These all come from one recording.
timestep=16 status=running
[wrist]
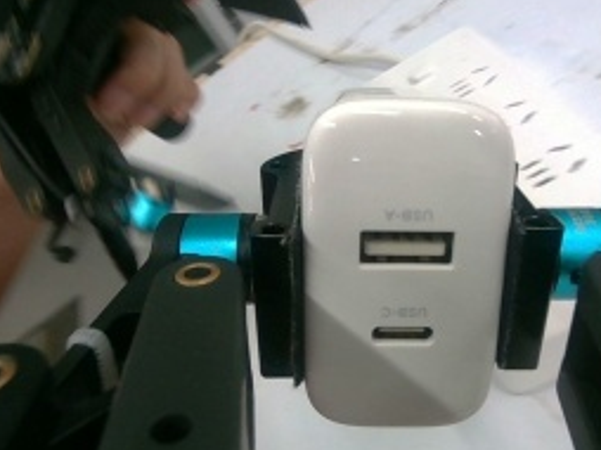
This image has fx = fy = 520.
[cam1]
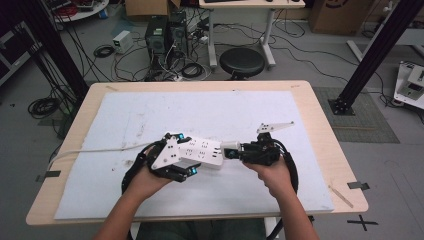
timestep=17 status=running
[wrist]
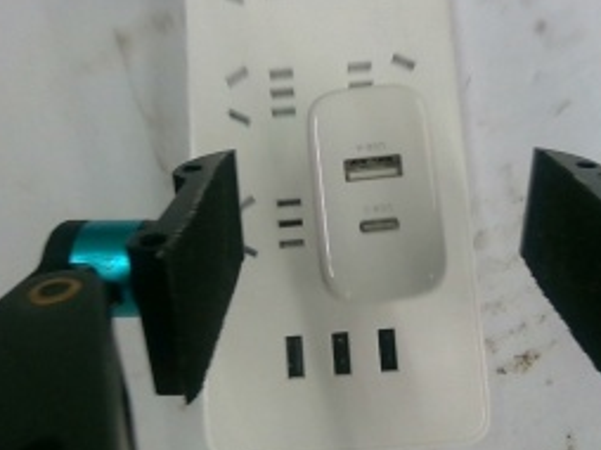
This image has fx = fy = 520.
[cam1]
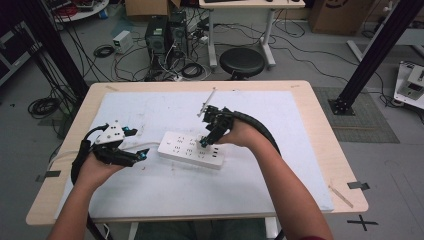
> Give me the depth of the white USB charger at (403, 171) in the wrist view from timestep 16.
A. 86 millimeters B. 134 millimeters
A.
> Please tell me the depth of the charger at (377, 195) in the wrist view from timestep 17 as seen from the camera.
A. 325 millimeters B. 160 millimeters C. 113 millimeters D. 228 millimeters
B.
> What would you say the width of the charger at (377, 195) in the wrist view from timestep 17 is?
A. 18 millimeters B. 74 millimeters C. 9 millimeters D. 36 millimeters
D.
